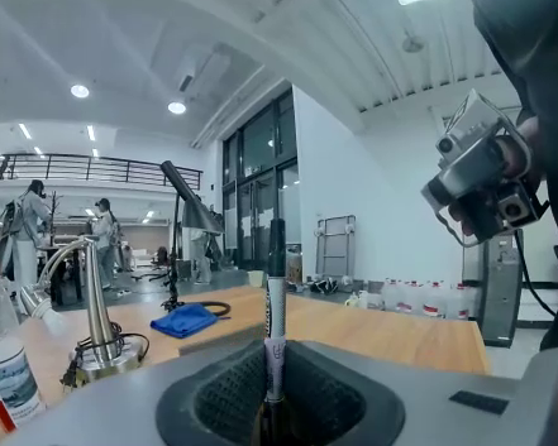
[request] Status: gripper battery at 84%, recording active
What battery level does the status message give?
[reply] 84%
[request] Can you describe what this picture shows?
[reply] A wide-angle view of a large white workspace with a marker standing in the foreground, wooden tables with desk lamps and a blue cloth behind it, and several people in the background.
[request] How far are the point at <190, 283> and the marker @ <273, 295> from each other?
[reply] 3.7 m
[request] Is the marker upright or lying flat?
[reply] The marker is upright.
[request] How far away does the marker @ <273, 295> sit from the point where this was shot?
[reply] 0.1 m
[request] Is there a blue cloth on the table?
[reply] Yes, there is.
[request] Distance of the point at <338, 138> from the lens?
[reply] 2.9 m
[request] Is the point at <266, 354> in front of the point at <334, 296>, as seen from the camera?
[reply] yes
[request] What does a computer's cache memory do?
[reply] It keeps frequently used data close to the processor so it can be reached faster.
